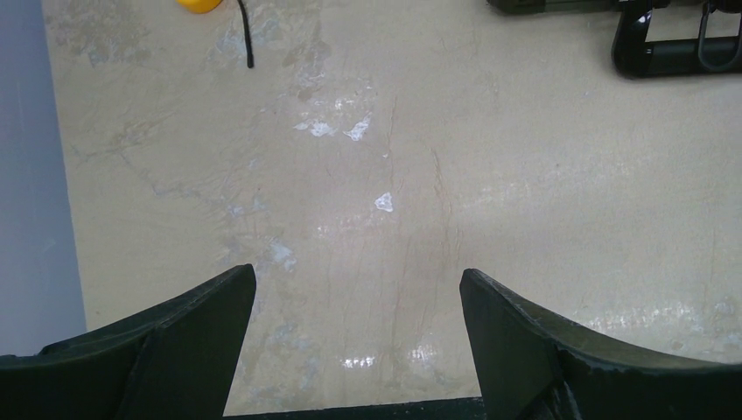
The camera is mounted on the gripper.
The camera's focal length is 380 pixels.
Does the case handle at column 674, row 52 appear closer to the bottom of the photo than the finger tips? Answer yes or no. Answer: no
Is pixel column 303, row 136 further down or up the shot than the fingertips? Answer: up
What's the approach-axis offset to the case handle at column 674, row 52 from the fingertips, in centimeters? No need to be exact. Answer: 19 centimeters
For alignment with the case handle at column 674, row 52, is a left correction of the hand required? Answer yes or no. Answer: no
